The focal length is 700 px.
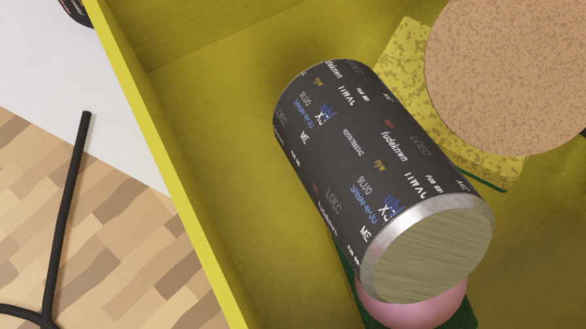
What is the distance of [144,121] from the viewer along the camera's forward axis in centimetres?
30.3

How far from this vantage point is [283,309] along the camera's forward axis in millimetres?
440

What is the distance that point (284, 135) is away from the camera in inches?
14.32

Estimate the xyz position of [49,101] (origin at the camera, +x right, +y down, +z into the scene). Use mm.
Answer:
(-174, -45, 498)

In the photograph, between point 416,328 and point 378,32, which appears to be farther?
point 378,32

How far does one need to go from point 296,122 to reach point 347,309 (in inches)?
5.68

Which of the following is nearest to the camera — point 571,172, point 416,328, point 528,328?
point 416,328

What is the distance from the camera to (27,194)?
18.76 inches

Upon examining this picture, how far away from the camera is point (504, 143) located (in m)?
0.360

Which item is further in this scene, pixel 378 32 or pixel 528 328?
pixel 378 32

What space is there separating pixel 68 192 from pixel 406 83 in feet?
0.773

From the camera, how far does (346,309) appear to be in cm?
43.8

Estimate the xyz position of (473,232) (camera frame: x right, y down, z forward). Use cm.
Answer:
(7.9, 2.9, 30.4)

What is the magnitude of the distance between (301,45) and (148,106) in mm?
195

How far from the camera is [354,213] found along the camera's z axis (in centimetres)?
30.3

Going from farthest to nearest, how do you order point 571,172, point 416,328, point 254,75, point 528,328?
point 254,75 > point 571,172 > point 528,328 > point 416,328

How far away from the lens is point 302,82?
1.185 ft

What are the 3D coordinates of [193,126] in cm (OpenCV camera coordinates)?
(-6.8, -2.6, 48.3)

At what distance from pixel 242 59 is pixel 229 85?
0.022m

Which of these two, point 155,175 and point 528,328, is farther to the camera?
point 155,175

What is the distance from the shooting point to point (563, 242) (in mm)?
444

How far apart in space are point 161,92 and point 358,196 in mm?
233

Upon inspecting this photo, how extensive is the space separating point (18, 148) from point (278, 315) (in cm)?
21.7
